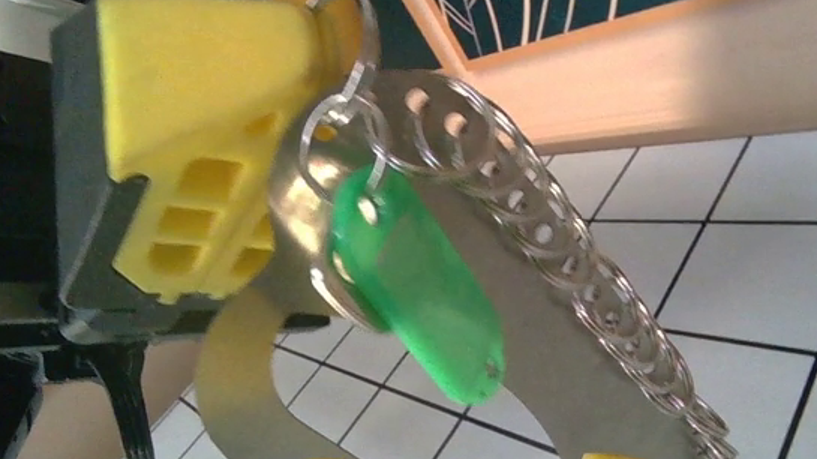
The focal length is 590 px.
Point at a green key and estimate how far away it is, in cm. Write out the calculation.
Location: (421, 285)
Endpoints: (344, 183), (491, 396)
Span in the image = √((491 − 344)² + (396 − 183)²) = 259 px
Actual span ≈ 4.8 cm
Depth = focal length × actual span ÷ span in the image = 590 × 4.8 ÷ 259 = 10.9 cm
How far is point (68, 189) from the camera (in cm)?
10.9
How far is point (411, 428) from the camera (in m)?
0.436
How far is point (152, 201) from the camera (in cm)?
10.2
